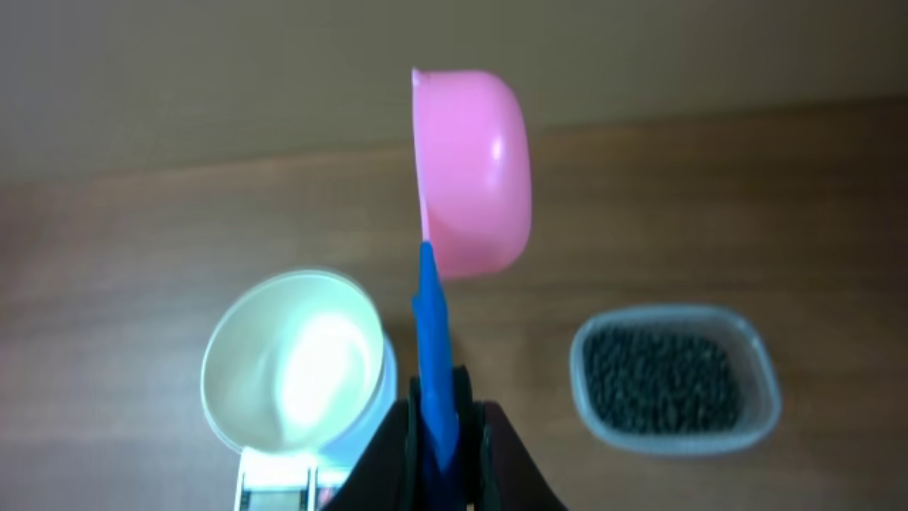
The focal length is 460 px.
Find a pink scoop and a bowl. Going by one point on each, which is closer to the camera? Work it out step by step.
Pink scoop: pixel (468, 118), depth ≈ 11.4 cm
Bowl: pixel (711, 321), depth ≈ 41.2 cm
Compare the depths: 11.4 < 41.2
Closer: pink scoop
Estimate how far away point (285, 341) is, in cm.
47.7
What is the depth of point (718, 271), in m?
0.50
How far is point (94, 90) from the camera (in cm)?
55.6
